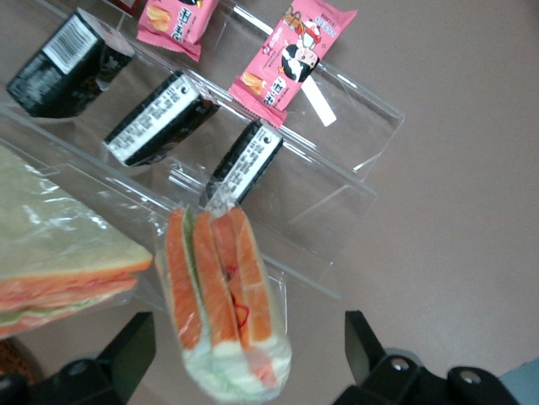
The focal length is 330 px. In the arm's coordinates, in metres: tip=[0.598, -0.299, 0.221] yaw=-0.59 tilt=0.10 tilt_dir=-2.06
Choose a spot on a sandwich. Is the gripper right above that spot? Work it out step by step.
Sandwich: at (221, 295)
Where the gripper would land: (252, 314)
Gap right in the picture: about -0.014 m
Gap up in the picture: about 0.011 m
Picture right, in the arm's axes = (cos(yaw), sin(yaw)) = (cos(-0.59), sin(-0.59)) = (0.831, -0.556)
Picture up, in the arm's axes = (-sin(yaw), cos(yaw)) = (0.556, 0.831)
Move = gap right * picture right + gap up * picture up = -0.014 * (0.831, -0.556) + 0.011 * (0.556, 0.831) = (-0.006, 0.017) m
New position = tip + move = (0.598, -0.299) + (-0.006, 0.017) = (0.592, -0.282) m
Distance to move = sqrt((-0.006)^2 + 0.017^2) = 0.018 m
Lined up (within 0.02 m)? 0.018 < 0.02, so yes
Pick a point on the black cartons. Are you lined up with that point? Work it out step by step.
Black cartons: at (246, 161)
Where the gripper would land: (252, 314)
Gap right in the picture: about -0.007 m
Gap up in the picture: about 0.064 m
Picture right, in the arm's axes = (cos(yaw), sin(yaw)) = (cos(-0.59), sin(-0.59)) = (0.831, -0.556)
Picture up, in the arm's axes = (-sin(yaw), cos(yaw)) = (0.556, 0.831)
Move = gap right * picture right + gap up * picture up = -0.007 * (0.831, -0.556) + 0.064 * (0.556, 0.831) = (0.030, 0.057) m
New position = tip + move = (0.598, -0.299) + (0.030, 0.057) = (0.628, -0.242) m
Distance to move = sqrt(0.030^2 + 0.057^2) = 0.064 m
Lined up (within 0.02 m)? 0.064 >= 0.02, so no
